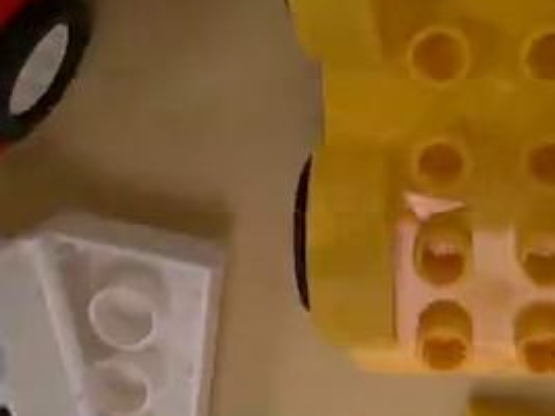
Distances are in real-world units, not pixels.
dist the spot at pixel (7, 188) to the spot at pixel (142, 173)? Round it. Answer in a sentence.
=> The distance separating the spot at pixel (7, 188) and the spot at pixel (142, 173) is roughly 3 centimetres.
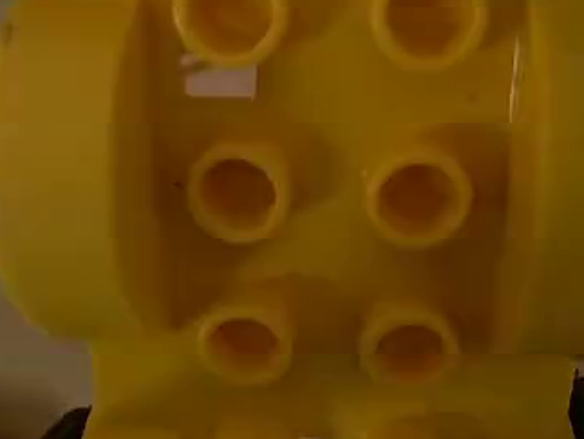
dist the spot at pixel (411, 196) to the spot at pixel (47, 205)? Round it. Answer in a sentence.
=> The distance separating the spot at pixel (411, 196) and the spot at pixel (47, 205) is roughly 3 centimetres.
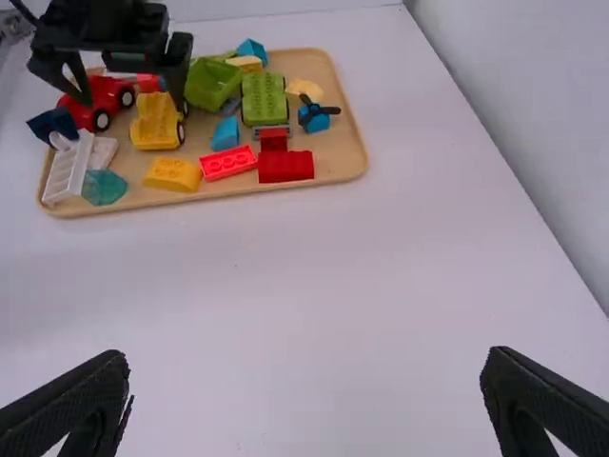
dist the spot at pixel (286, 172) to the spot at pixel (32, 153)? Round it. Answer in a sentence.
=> The distance separating the spot at pixel (286, 172) and the spot at pixel (32, 153) is roughly 32 centimetres.
